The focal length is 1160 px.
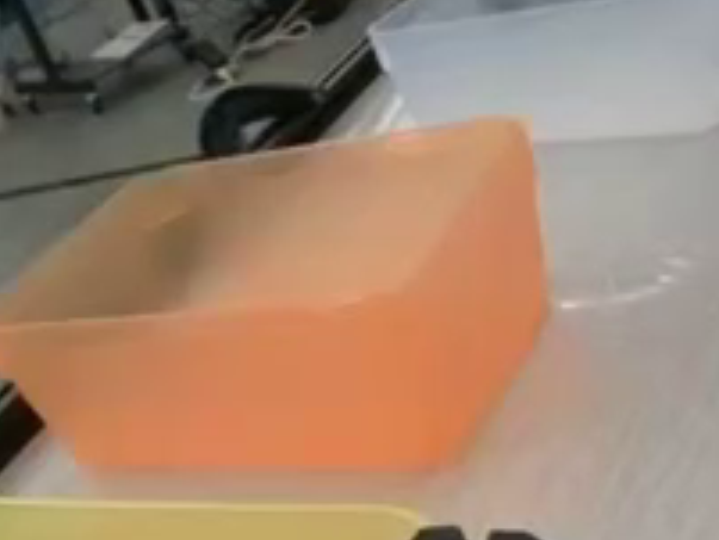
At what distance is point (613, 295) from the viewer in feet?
1.226

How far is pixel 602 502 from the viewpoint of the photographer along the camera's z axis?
0.293 meters

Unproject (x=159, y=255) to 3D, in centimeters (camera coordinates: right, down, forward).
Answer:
(-8.6, -0.5, 50.3)

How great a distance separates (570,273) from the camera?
1.303 ft

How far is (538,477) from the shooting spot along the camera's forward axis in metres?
0.313

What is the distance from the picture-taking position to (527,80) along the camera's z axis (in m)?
0.523

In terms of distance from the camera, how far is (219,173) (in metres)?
0.489

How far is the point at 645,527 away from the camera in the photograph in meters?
0.279

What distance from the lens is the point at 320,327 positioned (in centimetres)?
34.3

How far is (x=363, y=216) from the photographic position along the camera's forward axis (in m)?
0.456
